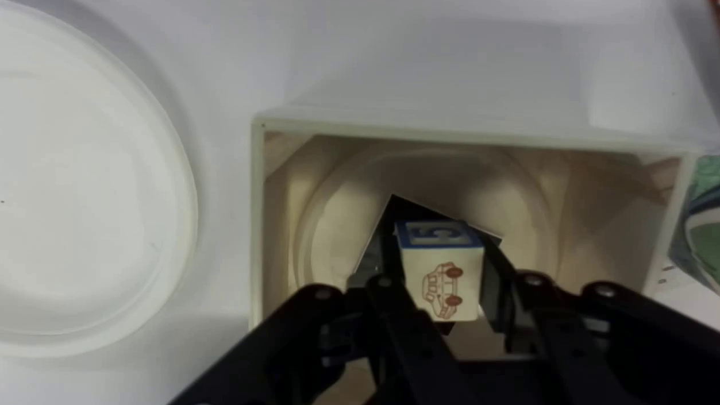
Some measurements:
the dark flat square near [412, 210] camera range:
0.187 m.
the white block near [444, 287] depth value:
0.153 m.
